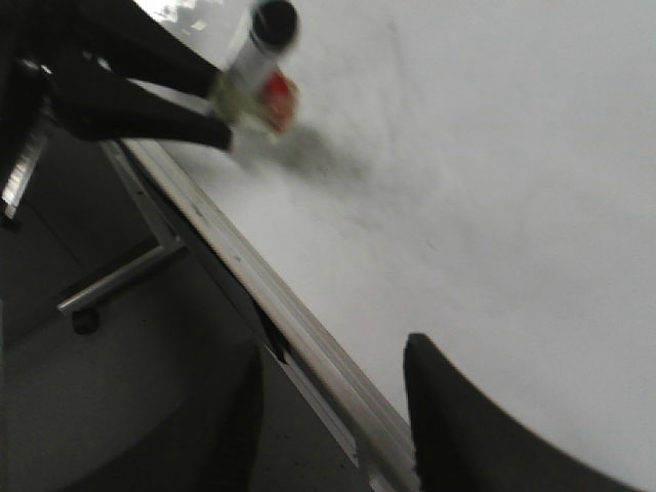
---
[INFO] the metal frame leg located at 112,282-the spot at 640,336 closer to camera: The spot at 640,336.
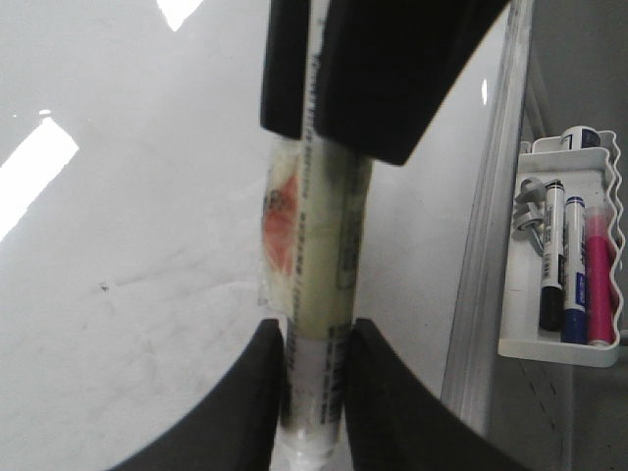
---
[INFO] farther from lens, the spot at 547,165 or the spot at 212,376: The spot at 547,165.
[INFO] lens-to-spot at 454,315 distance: 22 cm.
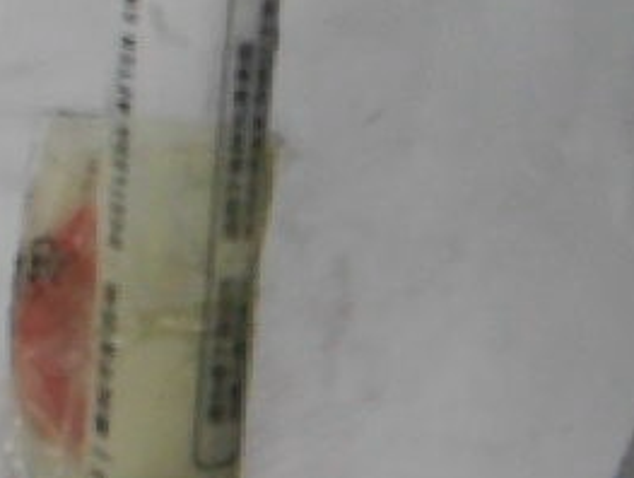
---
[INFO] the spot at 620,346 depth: 22 cm.
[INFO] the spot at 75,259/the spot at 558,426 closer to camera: The spot at 75,259.
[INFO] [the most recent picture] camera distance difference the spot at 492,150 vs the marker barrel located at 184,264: 12 cm.
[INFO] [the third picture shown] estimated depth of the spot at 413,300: 20 cm.
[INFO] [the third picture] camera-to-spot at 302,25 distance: 20 cm.
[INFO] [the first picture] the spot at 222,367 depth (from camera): 10 cm.
